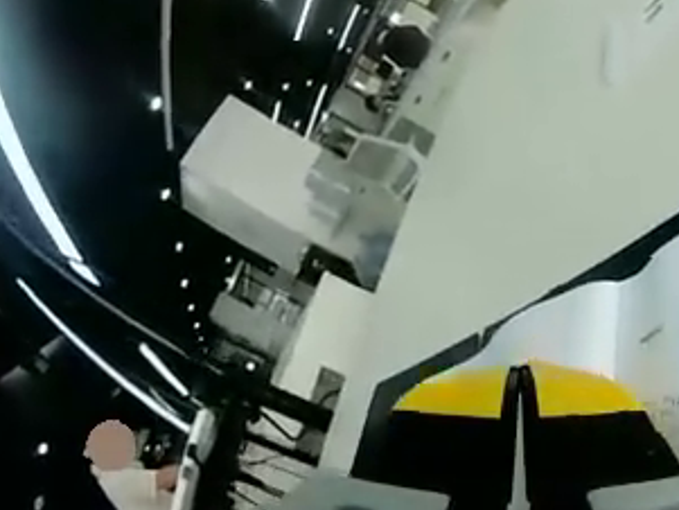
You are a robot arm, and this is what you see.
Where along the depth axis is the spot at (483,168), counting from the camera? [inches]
approx. 13.5 in

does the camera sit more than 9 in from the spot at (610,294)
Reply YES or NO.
NO

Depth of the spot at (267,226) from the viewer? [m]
approx. 4.507 m

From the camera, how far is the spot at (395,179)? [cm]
approx. 329.3 cm

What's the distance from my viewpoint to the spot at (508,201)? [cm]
approx. 25.5 cm

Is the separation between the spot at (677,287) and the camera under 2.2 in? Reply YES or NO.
NO

